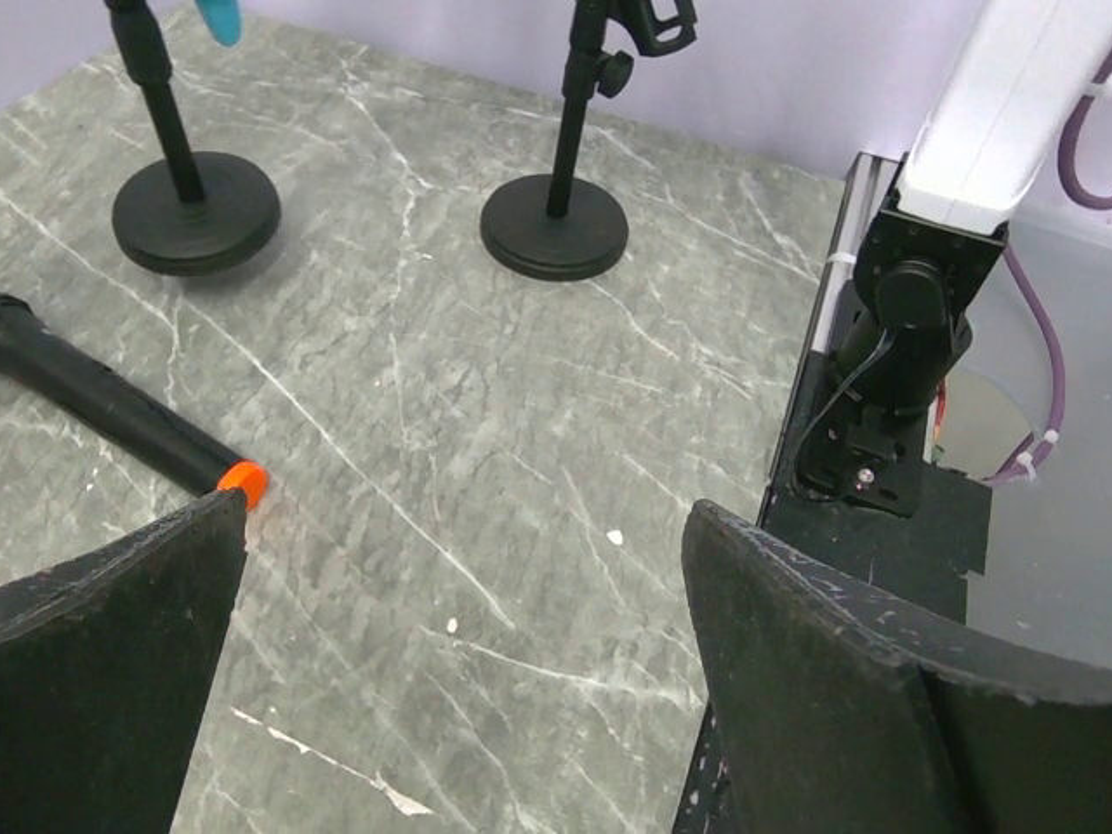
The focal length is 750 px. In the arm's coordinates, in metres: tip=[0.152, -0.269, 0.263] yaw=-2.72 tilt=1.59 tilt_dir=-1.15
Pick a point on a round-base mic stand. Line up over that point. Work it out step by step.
Round-base mic stand: pixel (195, 209)
Where the gripper would land: (453, 811)
Error right in the picture ≈ -0.189 m
Error up in the picture ≈ 0.351 m
Picture right, in the arm's axes = (cos(yaw), sin(yaw)) = (cos(-2.72), sin(-2.72)) = (-0.912, -0.409)
Picture up, in the arm's axes = (-sin(yaw), cos(yaw)) = (0.409, -0.912)
Move = error right × picture right + error up × picture up = -0.189 × (-0.912, -0.409) + 0.351 × (0.409, -0.912) = (0.316, -0.243) m
Goal = tip + move = (0.152, -0.269) + (0.316, -0.243) = (0.468, -0.512) m
Length of the move = √(0.316² + (-0.243)²) = 0.399 m
Already lined up (within 0.02 m)? 0.399 ≥ 0.02, so no
